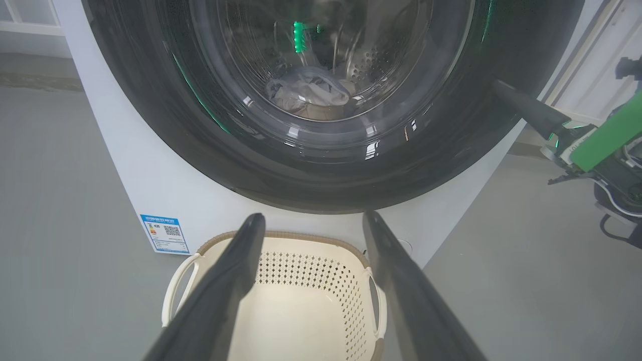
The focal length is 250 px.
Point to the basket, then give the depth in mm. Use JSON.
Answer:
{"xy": [310, 271], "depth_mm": 455}

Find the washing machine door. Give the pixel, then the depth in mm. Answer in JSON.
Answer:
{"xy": [176, 126], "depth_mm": 283}

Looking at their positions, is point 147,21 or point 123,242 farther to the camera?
point 123,242

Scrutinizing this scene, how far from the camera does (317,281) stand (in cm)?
46.7

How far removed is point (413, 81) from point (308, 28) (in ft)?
0.490

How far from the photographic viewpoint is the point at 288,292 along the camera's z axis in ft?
1.537

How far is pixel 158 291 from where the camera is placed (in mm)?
437

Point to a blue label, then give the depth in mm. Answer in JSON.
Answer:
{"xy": [164, 232], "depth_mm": 437}

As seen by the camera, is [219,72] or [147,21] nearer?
[147,21]

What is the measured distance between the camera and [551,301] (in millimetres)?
528

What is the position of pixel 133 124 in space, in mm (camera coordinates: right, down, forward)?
(-240, -65, 304)

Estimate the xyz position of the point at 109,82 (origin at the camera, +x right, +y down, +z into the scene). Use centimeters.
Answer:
(-24.7, -10.8, 27.4)

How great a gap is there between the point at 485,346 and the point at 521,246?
14.34 inches

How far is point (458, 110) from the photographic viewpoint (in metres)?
0.275

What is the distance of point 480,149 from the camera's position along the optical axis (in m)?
0.287

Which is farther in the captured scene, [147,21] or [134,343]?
[134,343]

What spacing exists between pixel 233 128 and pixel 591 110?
1646 millimetres

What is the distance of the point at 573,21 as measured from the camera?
205 millimetres

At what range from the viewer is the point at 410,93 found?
311mm

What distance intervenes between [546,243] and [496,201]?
0.623 ft
